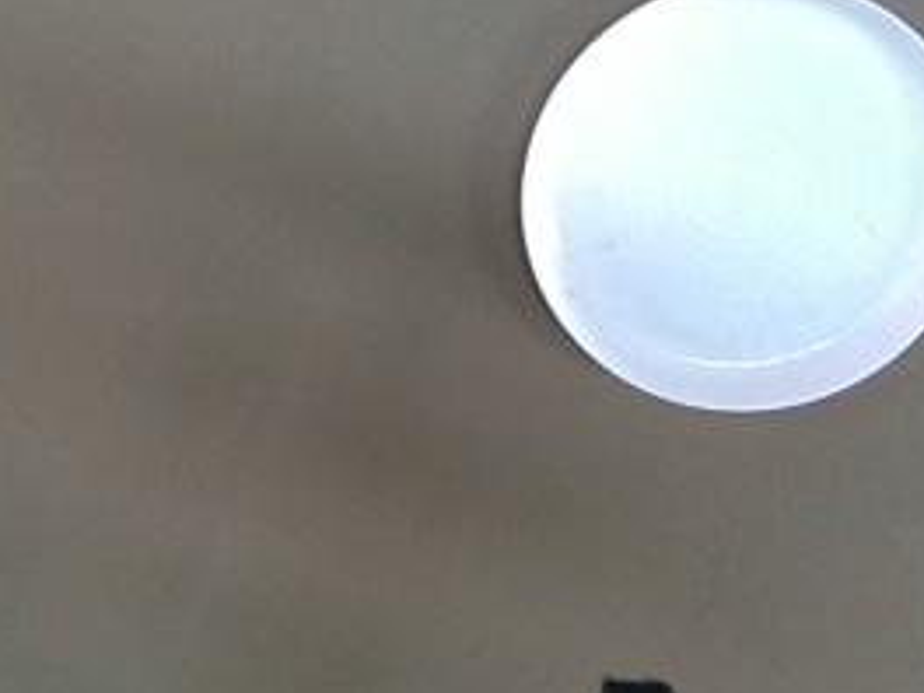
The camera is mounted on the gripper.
What would you say the width of the white plate at <750, 190> is? [inches] Just the number.
7.3
